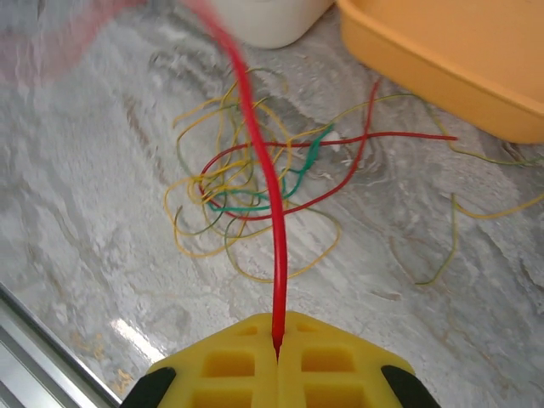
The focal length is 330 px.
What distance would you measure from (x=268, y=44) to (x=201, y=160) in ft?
0.448

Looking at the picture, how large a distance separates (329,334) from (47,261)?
12.91 inches

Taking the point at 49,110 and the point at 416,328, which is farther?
the point at 49,110

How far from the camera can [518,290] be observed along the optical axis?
0.262 m

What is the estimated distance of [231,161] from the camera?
322 millimetres

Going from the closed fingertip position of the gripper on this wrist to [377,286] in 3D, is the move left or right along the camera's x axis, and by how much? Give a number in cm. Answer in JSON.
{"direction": "right", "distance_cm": 8.6}

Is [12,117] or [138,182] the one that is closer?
[138,182]

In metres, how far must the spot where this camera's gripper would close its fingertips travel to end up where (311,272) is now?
0.194

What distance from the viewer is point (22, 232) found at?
0.324 meters

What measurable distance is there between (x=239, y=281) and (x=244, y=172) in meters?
0.101

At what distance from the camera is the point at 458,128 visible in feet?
1.008

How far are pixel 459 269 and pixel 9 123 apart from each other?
18.76 inches

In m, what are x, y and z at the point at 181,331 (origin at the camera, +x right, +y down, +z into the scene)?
(-0.078, 0.108, 0.280)

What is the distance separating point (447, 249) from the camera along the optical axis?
27.7 centimetres

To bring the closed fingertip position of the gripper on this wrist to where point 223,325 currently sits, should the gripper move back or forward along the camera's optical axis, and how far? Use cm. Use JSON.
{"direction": "forward", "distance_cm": 18.5}

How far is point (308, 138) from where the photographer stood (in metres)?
0.320

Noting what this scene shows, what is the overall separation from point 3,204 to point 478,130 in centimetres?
47.0

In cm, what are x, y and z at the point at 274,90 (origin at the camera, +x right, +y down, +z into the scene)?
(0.1, -11.7, 34.0)

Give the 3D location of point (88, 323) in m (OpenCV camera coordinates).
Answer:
(-0.163, 0.105, 0.290)

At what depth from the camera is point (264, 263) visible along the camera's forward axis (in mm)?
290

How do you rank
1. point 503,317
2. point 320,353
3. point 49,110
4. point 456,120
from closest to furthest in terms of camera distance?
point 320,353 < point 503,317 < point 456,120 < point 49,110

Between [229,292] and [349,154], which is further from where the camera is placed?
[349,154]

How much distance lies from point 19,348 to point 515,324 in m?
0.415

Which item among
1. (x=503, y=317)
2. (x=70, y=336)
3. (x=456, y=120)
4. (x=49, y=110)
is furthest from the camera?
(x=49, y=110)

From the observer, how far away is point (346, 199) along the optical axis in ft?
0.981

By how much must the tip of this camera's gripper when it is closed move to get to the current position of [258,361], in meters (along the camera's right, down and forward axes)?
(-0.004, -0.004, -0.026)

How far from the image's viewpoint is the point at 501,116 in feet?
0.851
